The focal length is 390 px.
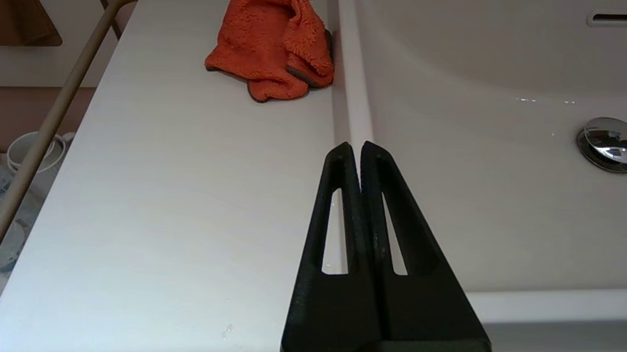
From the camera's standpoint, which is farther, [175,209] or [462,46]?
[462,46]

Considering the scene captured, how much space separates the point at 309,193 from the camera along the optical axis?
0.303 m

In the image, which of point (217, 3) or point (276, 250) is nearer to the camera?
point (276, 250)

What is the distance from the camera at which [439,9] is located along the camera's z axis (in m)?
0.417

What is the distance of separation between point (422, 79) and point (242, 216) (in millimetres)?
275

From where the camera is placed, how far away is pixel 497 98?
1.487ft

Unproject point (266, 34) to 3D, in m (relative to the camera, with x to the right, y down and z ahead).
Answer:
(-0.043, -0.131, 0.363)

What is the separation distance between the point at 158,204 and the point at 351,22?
0.746 ft

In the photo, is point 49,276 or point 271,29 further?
point 271,29

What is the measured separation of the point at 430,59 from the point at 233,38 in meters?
0.224

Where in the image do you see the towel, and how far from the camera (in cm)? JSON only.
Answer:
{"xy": [272, 38], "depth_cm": 36.2}

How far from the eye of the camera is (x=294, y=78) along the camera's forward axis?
358 mm

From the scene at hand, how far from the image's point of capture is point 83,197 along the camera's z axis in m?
0.299

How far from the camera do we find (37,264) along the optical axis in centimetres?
26.7

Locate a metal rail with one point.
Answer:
(31, 162)

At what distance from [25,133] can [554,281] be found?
93.0cm

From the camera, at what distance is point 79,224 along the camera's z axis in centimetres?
28.5

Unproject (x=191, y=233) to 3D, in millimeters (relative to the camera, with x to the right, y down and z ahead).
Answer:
(-86, 41, 281)

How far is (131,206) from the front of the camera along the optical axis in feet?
0.968
